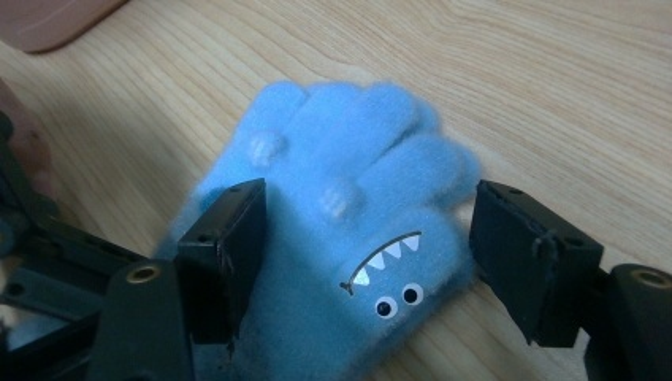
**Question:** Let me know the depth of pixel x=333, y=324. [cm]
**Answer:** Approx. 8.9 cm.

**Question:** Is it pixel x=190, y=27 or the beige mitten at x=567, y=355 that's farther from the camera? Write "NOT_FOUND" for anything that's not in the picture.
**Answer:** NOT_FOUND

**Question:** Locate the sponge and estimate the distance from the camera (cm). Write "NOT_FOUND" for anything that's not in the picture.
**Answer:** NOT_FOUND

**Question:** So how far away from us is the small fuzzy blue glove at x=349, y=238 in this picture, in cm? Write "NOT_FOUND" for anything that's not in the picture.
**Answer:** Approx. 9.6 cm.

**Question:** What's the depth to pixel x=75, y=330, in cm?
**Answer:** Approx. 6.3 cm.

